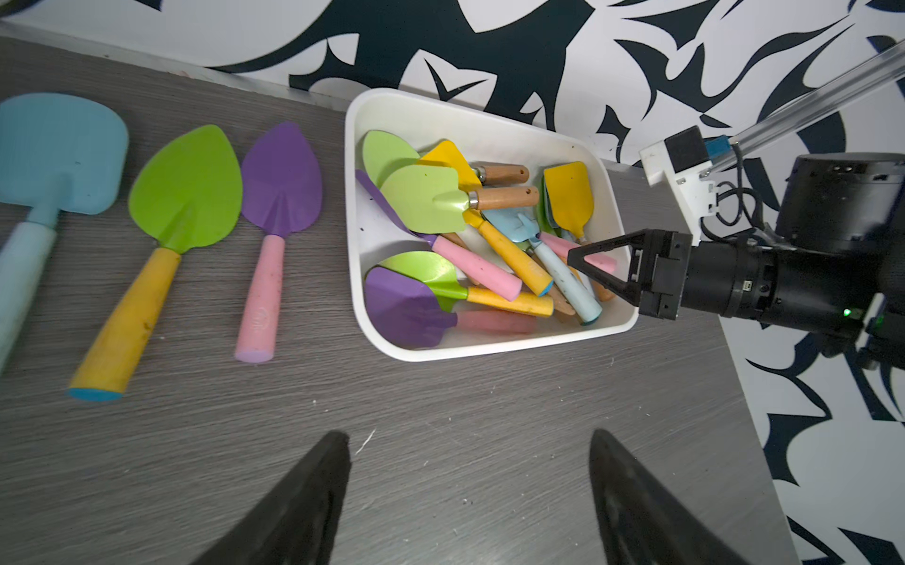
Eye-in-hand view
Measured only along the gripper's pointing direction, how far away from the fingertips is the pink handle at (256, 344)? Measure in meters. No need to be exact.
0.12
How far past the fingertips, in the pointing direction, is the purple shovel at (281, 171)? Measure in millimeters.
251
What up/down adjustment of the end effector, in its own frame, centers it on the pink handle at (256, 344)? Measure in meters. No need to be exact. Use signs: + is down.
0.06
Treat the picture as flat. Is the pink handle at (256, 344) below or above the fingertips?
Above.
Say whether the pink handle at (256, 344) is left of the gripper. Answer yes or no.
Yes.
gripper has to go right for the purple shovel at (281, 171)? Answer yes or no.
No.
